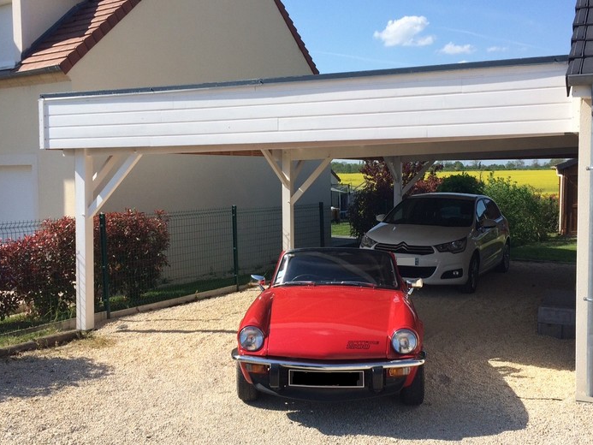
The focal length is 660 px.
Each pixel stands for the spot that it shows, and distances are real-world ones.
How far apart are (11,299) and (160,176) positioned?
172 inches

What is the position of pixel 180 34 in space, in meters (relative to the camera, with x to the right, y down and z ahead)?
(-2.33, -3.76, 13.27)

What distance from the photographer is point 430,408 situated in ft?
18.0

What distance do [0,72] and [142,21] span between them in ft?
8.88

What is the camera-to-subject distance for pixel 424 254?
10196 millimetres

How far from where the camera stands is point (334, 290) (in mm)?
6174

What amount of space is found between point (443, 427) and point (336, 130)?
301 cm

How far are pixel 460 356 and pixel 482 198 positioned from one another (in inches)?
226

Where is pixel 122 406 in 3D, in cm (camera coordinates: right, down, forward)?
(-149, 158, 571)

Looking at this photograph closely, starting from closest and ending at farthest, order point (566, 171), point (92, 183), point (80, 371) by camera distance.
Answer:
1. point (80, 371)
2. point (92, 183)
3. point (566, 171)

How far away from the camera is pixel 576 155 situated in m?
12.7

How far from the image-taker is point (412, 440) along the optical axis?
4.81 meters

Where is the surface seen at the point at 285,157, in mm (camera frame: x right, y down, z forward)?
(-186, -1091, 11154)

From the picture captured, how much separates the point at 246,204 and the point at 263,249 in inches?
44.8

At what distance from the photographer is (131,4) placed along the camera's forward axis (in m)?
12.2

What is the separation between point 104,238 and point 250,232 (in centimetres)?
588

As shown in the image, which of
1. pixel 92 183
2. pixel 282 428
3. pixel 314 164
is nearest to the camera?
pixel 282 428

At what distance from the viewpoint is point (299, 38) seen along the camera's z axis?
17.0 metres

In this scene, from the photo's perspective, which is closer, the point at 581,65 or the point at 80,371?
the point at 581,65

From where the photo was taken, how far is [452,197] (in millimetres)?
11743

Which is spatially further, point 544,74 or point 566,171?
point 566,171

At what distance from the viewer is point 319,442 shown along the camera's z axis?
15.8 ft
